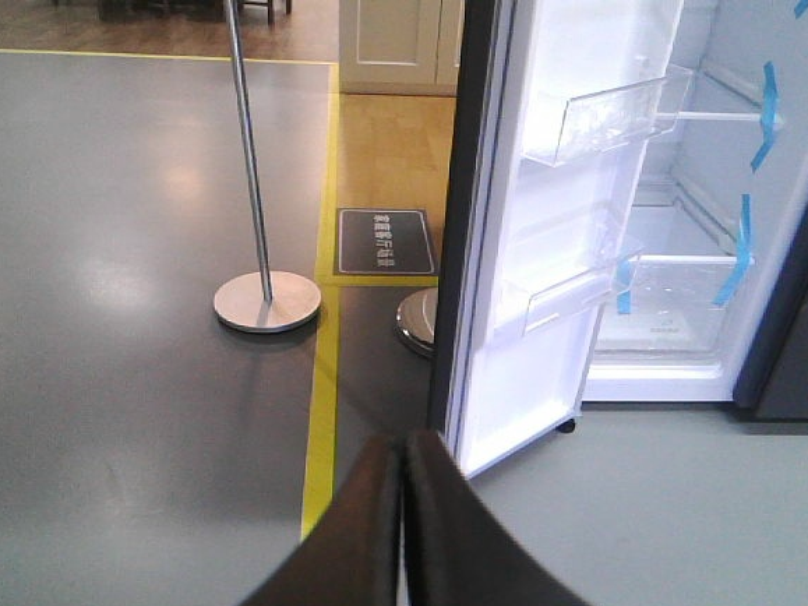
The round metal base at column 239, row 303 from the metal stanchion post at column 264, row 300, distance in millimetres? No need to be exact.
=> Close to 63 millimeters.
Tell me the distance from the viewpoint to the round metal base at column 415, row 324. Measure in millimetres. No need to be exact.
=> The depth is 1702 millimeters.
